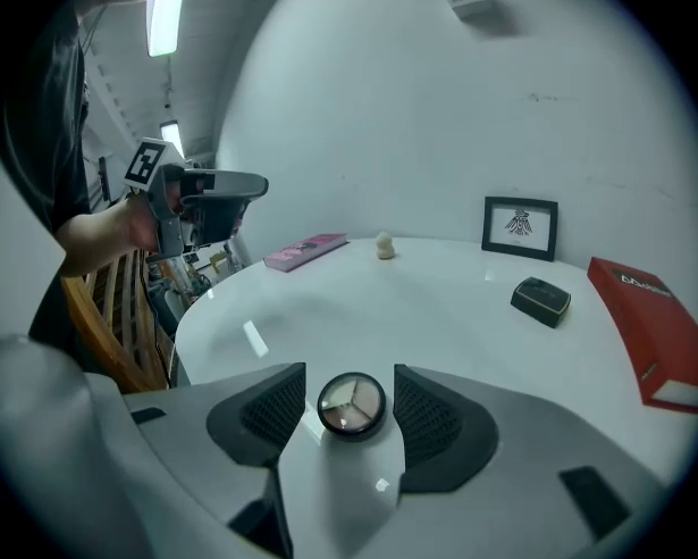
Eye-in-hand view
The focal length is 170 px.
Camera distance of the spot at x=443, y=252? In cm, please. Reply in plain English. The camera is 34.4 centimeters from the spot at x=443, y=252.
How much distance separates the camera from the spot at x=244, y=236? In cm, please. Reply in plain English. Looks like 229.0 centimeters.
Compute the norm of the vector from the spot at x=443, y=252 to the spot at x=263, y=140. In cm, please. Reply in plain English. Around 118.8 centimeters.
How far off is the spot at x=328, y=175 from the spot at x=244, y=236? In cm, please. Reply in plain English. Somewhere around 225.5 centimeters.
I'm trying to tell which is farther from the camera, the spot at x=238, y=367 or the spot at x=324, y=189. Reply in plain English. The spot at x=324, y=189 is more distant.
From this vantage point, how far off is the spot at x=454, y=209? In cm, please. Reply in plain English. That's 36.3 centimeters.
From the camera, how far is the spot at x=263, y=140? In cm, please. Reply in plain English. 82.6 centimeters.
